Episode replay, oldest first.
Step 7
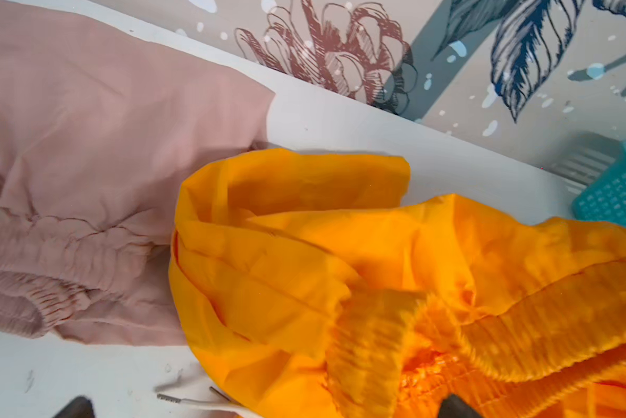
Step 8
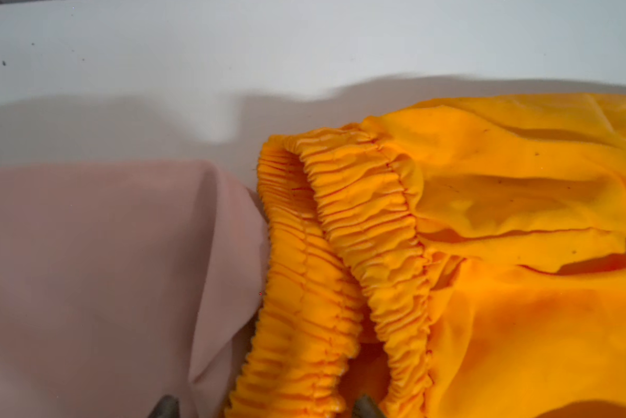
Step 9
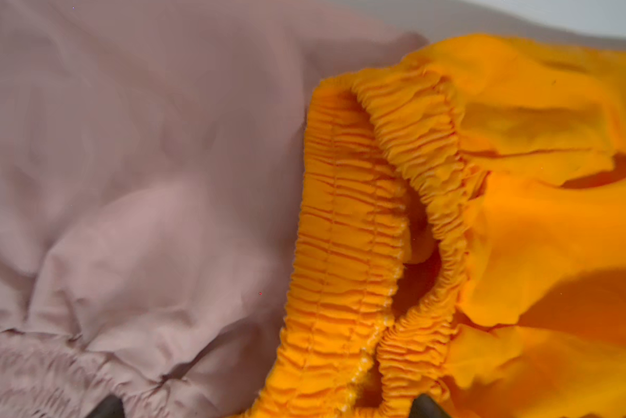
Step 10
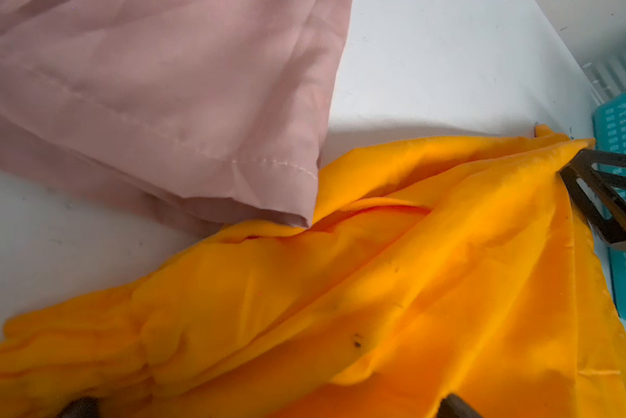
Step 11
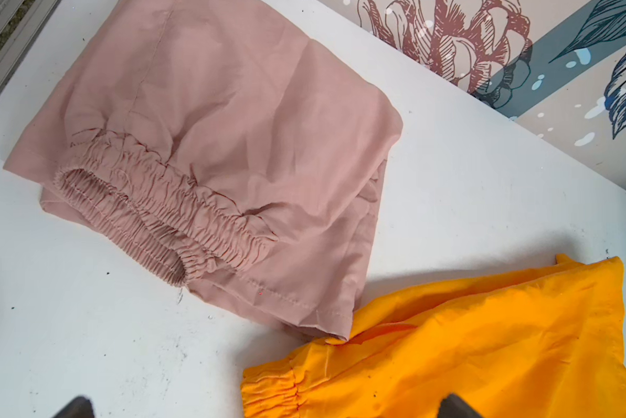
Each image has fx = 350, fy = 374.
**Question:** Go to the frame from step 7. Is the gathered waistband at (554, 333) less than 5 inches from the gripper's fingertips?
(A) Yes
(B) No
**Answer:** (B) No

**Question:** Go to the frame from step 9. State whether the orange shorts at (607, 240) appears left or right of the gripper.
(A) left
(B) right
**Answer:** (B) right

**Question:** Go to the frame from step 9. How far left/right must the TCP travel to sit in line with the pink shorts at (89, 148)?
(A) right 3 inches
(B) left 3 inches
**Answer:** (B) left 3 inches

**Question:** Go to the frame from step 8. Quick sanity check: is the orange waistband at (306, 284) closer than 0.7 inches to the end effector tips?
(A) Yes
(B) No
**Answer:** (B) No

